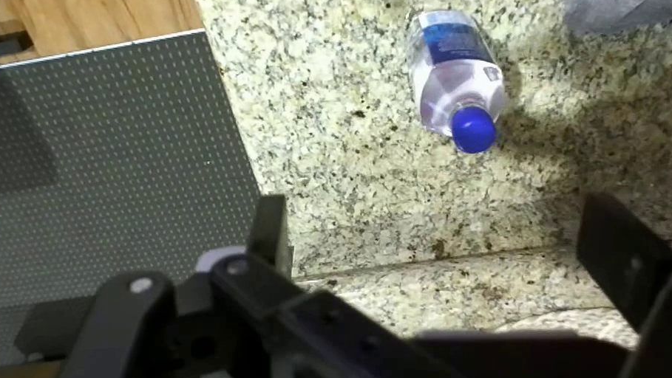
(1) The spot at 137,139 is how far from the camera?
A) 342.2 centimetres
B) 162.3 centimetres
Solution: B)
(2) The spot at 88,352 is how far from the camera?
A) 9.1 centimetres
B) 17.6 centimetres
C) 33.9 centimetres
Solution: A)
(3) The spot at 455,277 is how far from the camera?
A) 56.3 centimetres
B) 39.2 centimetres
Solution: A)
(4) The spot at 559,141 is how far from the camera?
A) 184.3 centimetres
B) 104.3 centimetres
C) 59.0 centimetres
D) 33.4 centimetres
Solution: C)
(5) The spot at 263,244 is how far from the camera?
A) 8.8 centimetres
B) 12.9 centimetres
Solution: B)
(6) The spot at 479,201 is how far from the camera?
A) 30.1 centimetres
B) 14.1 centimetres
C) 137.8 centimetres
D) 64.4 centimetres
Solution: D)
